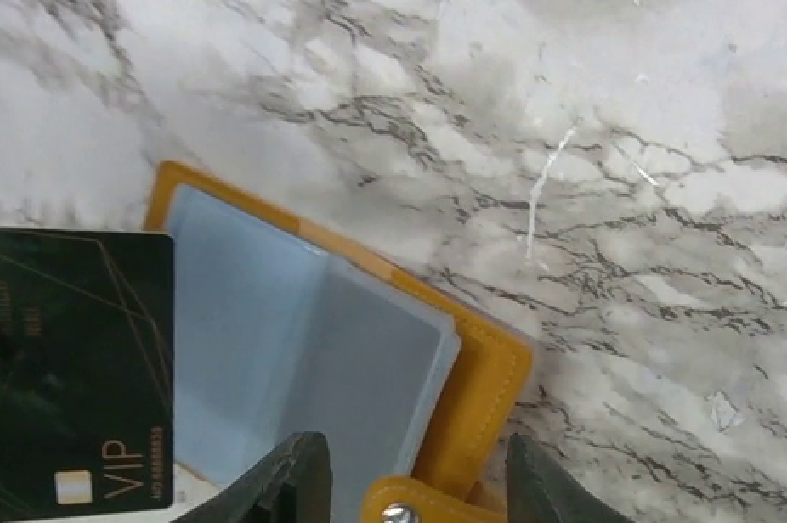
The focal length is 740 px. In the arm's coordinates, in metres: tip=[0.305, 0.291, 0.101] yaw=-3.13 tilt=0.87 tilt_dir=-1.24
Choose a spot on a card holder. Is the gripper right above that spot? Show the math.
Card holder: at (469, 389)
Going straight down, the gripper lands at: (497, 412)
Error right in the picture ≈ -0.008 m
Error up in the picture ≈ 0.006 m
Picture right, in the arm's axes = (cos(yaw), sin(yaw)) = (cos(-3.13), sin(-3.13)) = (-1.000, -0.012)
Picture up, in the arm's axes = (-sin(yaw), cos(yaw)) = (0.012, -1.000)
Move = error right * picture right + error up * picture up = -0.008 * (-1.000, -0.012) + 0.006 * (0.012, -1.000) = (0.008, -0.006) m
New position = tip + move = (0.305, 0.291) + (0.008, -0.006) = (0.313, 0.285) m
Distance to move = sqrt(0.008^2 + (-0.006)^2) = 0.010 m
Lined up (within 0.02 m)? 0.010 < 0.02, so yes
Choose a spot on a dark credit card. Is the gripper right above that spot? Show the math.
Dark credit card: at (58, 427)
Going straight down, the gripper lands at: (497, 412)
Error right in the picture ≈ -0.103 m
Error up in the picture ≈ -0.002 m
Picture right, in the arm's axes = (cos(yaw), sin(yaw)) = (cos(-3.13), sin(-3.13)) = (-1.000, -0.012)
Picture up, in the arm's axes = (-sin(yaw), cos(yaw)) = (0.012, -1.000)
Move = error right * picture right + error up * picture up = -0.103 * (-1.000, -0.012) + (-0.002) * (0.012, -1.000) = (0.103, 0.003) m
New position = tip + move = (0.305, 0.291) + (0.103, 0.003) = (0.408, 0.294) m
Distance to move = sqrt(0.103^2 + 0.003^2) = 0.103 m
Lined up (within 0.02 m)? 0.103 >= 0.02, so no
